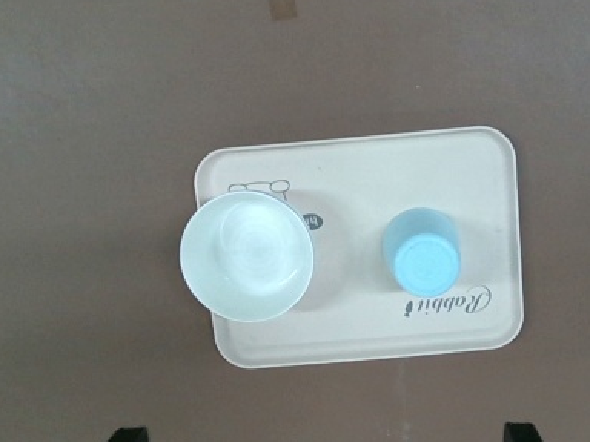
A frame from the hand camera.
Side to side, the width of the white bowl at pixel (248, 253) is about 11.7 centimeters.
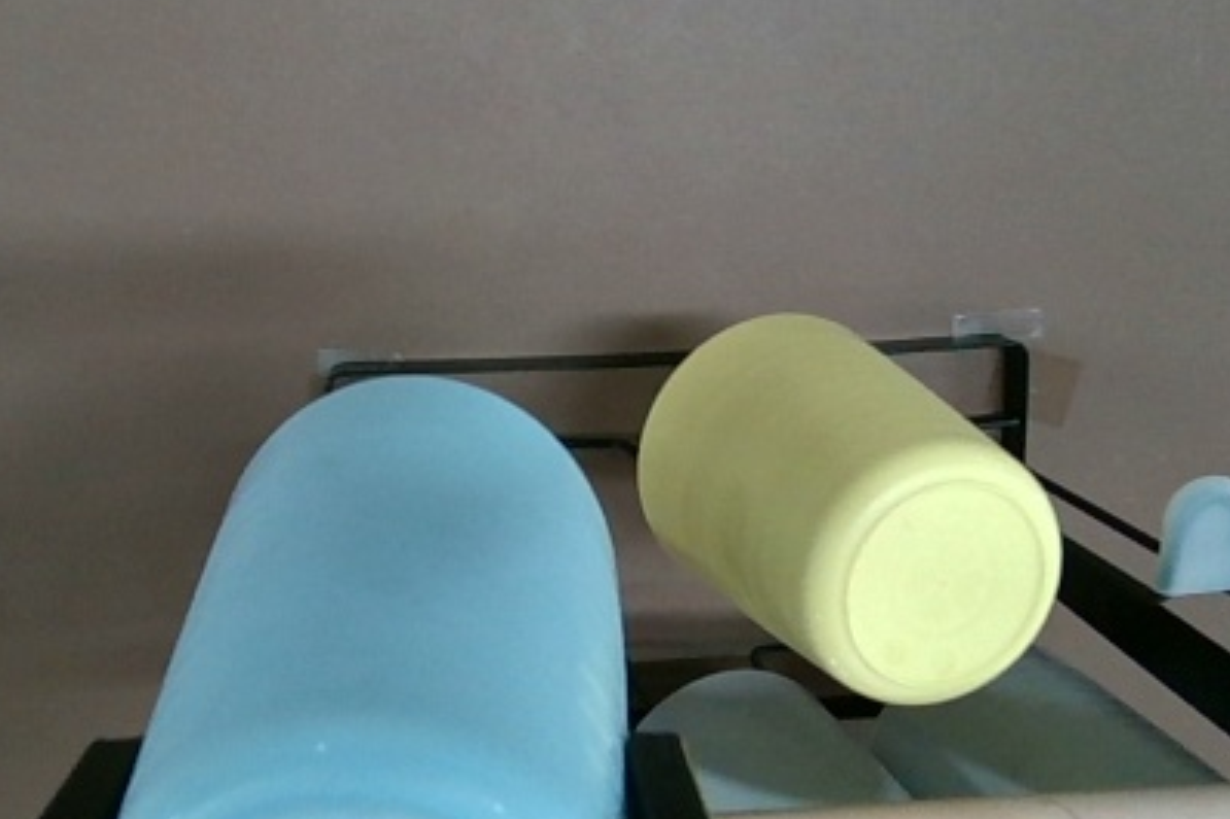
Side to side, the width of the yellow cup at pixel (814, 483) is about 6.3 centimeters.
